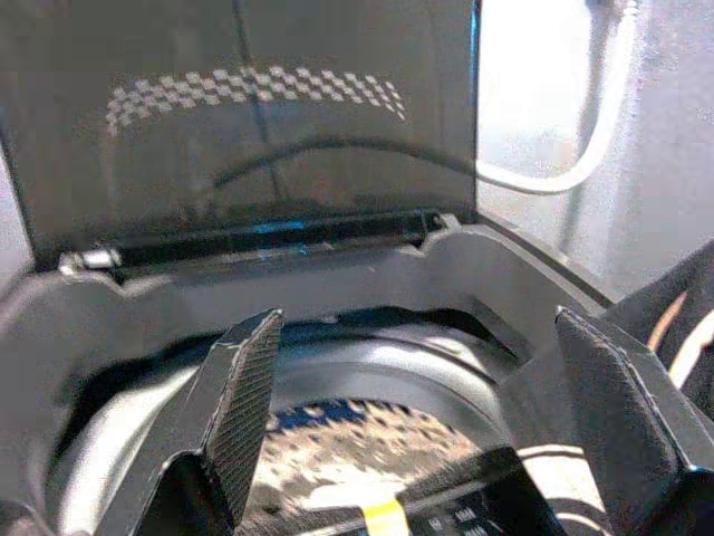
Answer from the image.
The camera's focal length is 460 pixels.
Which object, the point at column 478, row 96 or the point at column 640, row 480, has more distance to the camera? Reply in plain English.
I'd go with the point at column 478, row 96.

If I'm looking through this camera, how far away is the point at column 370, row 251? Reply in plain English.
I'd say 0.458 m.

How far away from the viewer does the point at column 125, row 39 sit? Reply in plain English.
I'd estimate 0.363 m.

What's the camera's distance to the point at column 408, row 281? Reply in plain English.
That's 0.477 m.

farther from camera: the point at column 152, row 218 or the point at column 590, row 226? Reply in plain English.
My answer is the point at column 590, row 226.

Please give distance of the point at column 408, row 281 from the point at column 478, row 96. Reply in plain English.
Around 0.201 m.

